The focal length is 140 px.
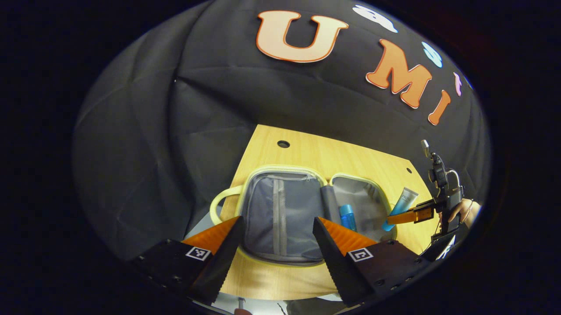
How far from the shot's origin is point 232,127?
2.166ft

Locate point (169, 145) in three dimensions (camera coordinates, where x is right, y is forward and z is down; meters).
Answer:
(-0.585, 0.573, -0.096)

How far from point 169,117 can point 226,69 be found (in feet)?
1.267

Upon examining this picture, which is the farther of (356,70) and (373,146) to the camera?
(373,146)

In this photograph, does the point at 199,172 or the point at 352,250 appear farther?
the point at 199,172

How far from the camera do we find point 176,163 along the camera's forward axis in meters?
0.660

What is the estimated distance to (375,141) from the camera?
2.097ft

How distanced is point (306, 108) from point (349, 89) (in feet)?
0.714

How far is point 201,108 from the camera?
1.813 feet

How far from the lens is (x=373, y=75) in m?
0.369

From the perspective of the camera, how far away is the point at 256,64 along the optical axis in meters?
0.410

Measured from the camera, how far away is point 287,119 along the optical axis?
2.034 feet

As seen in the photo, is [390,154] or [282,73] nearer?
[282,73]

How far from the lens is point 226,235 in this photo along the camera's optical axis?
0.102m

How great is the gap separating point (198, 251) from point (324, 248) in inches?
4.09

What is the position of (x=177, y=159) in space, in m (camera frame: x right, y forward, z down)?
(-0.595, 0.660, -0.016)

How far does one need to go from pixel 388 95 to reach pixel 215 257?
762mm

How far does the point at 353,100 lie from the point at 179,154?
946 millimetres

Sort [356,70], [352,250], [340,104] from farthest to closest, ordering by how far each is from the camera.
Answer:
[340,104] → [356,70] → [352,250]

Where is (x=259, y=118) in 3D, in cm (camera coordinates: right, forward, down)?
(-9.5, 63.0, -22.9)

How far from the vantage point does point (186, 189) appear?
2.567 ft

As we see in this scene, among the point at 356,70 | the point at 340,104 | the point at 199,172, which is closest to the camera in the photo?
the point at 356,70

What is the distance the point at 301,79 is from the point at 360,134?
0.432 m
